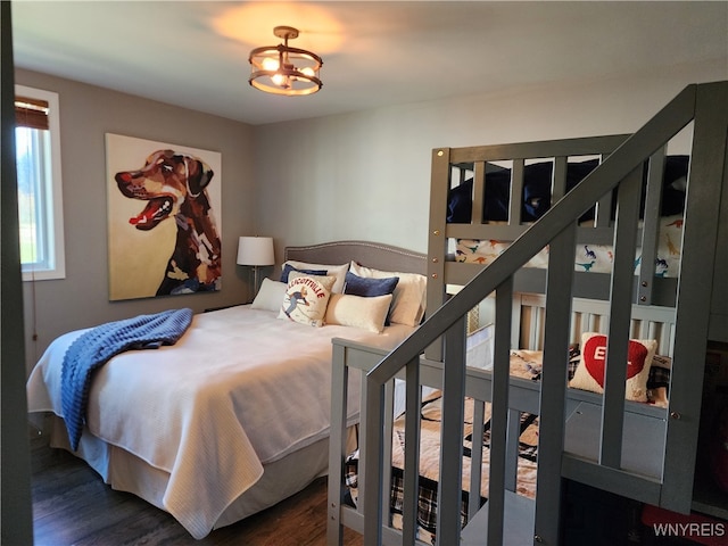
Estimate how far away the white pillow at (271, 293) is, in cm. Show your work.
Edges: (273, 280), (264, 310)
True size ≈ 26.1 cm
Apparent size = √((273 - 264)² + (310 - 280)²) = 31 px
Focal length ≈ 440 px
Distance = focal length × true size / apparent size = 440 × 26.1 / 31 = 370.5 cm
